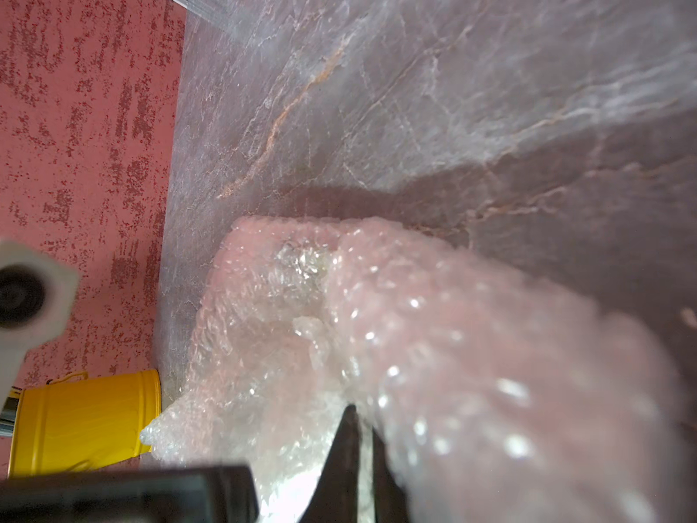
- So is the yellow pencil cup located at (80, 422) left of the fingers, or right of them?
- Left
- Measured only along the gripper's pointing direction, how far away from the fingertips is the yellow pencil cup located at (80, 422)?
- Approximately 139 millimetres
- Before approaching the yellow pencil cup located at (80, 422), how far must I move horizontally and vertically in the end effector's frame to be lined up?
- Left by 298 millimetres and down by 194 millimetres
